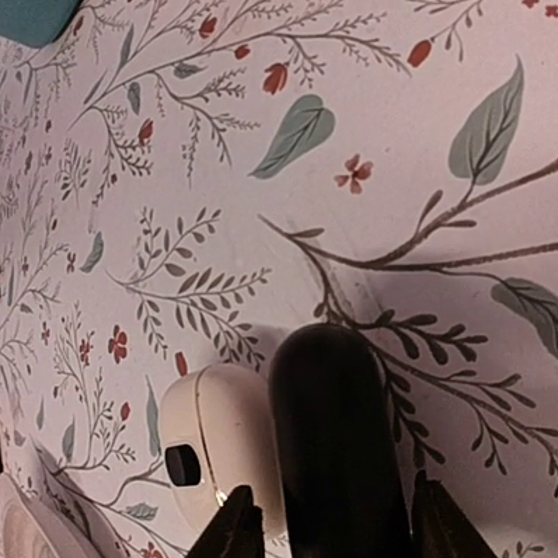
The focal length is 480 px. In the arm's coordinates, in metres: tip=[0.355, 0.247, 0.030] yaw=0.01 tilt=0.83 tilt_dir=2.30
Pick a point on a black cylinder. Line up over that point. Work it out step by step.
Black cylinder: pixel (348, 525)
Going straight down, the gripper lands at: (336, 504)
Gap right in the image ≈ 0.007 m
Gap up in the image ≈ -0.001 m
Image right, in the arm's axes = (cos(yaw), sin(yaw)) = (cos(0.01), sin(0.01)) = (1.000, 0.010)
Image up, in the arm's axes = (-sin(yaw), cos(yaw)) = (-0.010, 1.000)
Move = gap right · image right + gap up · image up = 0.007 · (1.000, 0.010) + (-0.001) · (-0.010, 1.000) = (0.007, -0.001) m
Target = tip + move = (0.355, 0.247) + (0.007, -0.001) = (0.362, 0.246) m
Length of the move = √(0.007² + (-0.001)²) = 0.007 m
Lined up to begin with (within 0.02 m)? 0.007 < 0.02, so yes
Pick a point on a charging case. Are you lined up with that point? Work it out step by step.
Charging case: pixel (218, 440)
Going straight down, the gripper lands at: (336, 504)
Gap right in the image ≈ -0.039 m
Gap up in the image ≈ 0.008 m
Image right, in the arm's axes = (cos(yaw), sin(yaw)) = (cos(0.01), sin(0.01)) = (1.000, 0.010)
Image up, in the arm's axes = (-sin(yaw), cos(yaw)) = (-0.010, 1.000)
Move = gap right · image right + gap up · image up = -0.039 · (1.000, 0.010) + 0.008 · (-0.010, 1.000) = (-0.039, 0.008) m
Target = tip + move = (0.355, 0.247) + (-0.039, 0.008) = (0.316, 0.255) m
Length of the move = √((-0.039)² + 0.008²) = 0.040 m
Lined up (within 0.02 m)? 0.040 ≥ 0.02, so no
